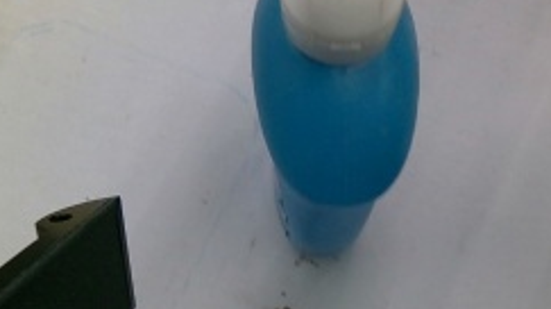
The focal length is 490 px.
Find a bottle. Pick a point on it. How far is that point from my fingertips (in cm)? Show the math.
Where the fingertips would meet: at (364, 232), depth ~ 11.2 cm
Bottle: at (334, 32), depth ~ 12.1 cm
Ahead = object depth - fingertip depth = 12.1 - 11.2 = 0.9 cm
Right of the fingertips ~ -0.7 cm
Down from the fingertips ~ -4.9 cm
Distance = sqrt(ahead**2 + right**2 + down**2) = sqrt(0.9**2 + (-0.7)**2 + (-4.9)**2) = 5.0 cm
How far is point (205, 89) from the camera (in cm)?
31.9
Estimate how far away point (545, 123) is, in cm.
32.0
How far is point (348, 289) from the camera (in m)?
0.292
